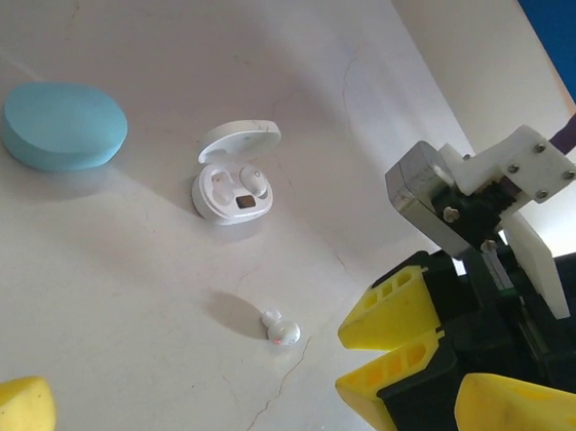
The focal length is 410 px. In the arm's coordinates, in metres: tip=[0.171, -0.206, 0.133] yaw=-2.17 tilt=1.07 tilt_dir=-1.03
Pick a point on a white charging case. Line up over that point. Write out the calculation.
White charging case: at (236, 184)
Spot straight below the gripper: (92, 424)
Error right in the image ≈ 0.062 m
Error up in the image ≈ 0.144 m
Image right, in the arm's axes = (cos(yaw), sin(yaw)) = (cos(-2.17), sin(-2.17)) = (-0.564, -0.826)
Image up, in the arm's axes = (-sin(yaw), cos(yaw)) = (0.826, -0.564)
Move = error right * image right + error up * image up = 0.062 * (-0.564, -0.826) + 0.144 * (0.826, -0.564) = (0.084, -0.132) m
Goal = tip + move = (0.171, -0.206) + (0.084, -0.132) = (0.255, -0.338) m
Distance to move = sqrt(0.084^2 + (-0.132)^2) = 0.156 m
Lined up to begin with (within 0.02 m)? 0.156 >= 0.02, so no
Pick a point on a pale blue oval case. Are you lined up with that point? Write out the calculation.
Pale blue oval case: at (64, 126)
Spot straight below the gripper: (92, 424)
Error right in the image ≈ -0.045 m
Error up in the image ≈ 0.129 m
Image right, in the arm's axes = (cos(yaw), sin(yaw)) = (cos(-2.17), sin(-2.17)) = (-0.564, -0.826)
Image up, in the arm's axes = (-sin(yaw), cos(yaw)) = (0.826, -0.564)
Move = error right * image right + error up * image up = -0.045 * (-0.564, -0.826) + 0.129 * (0.826, -0.564) = (0.132, -0.036) m
Goal = tip + move = (0.171, -0.206) + (0.132, -0.036) = (0.303, -0.242) m
Distance to move = sqrt(0.132^2 + (-0.036)^2) = 0.137 m
Lined up (within 0.02 m)? 0.137 >= 0.02, so no
